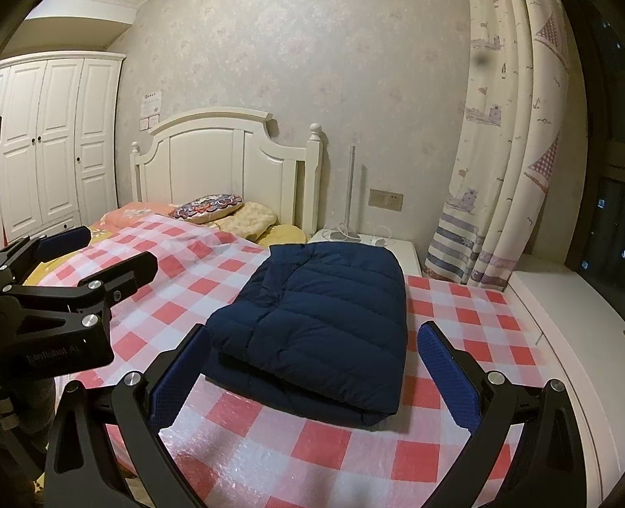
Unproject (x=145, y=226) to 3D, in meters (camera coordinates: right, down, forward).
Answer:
(-0.505, -0.084, 0.631)

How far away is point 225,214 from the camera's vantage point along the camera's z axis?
42.77 inches

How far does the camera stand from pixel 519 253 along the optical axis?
18.14 inches

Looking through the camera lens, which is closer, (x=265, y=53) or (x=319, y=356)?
(x=319, y=356)

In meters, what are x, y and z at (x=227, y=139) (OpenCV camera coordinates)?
(-0.462, -0.623, 1.204)

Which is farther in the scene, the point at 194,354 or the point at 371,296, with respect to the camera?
the point at 371,296

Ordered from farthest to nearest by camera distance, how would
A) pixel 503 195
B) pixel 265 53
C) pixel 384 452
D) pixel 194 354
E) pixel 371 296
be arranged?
1. pixel 265 53
2. pixel 503 195
3. pixel 371 296
4. pixel 384 452
5. pixel 194 354

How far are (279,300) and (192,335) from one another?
223 millimetres

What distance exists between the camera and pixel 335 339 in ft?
0.82

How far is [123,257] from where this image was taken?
0.46m

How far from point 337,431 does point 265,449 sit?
8.4cm

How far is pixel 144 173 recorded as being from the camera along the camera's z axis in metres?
1.46

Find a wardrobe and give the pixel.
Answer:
(58, 143)

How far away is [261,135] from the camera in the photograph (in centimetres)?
114.9

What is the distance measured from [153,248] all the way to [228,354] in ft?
1.29

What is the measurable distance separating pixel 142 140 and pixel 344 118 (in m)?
1.48

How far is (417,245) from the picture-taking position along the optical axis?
118.4 cm

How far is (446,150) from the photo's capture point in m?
0.98
